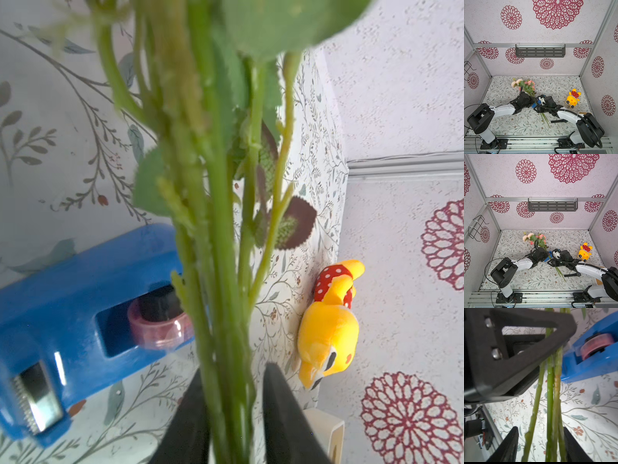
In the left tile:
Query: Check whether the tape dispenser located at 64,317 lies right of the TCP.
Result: No
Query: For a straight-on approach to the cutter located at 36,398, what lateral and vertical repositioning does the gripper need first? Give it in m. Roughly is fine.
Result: Left 0.07 meters, down 0.00 meters
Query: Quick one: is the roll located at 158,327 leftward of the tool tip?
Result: Yes
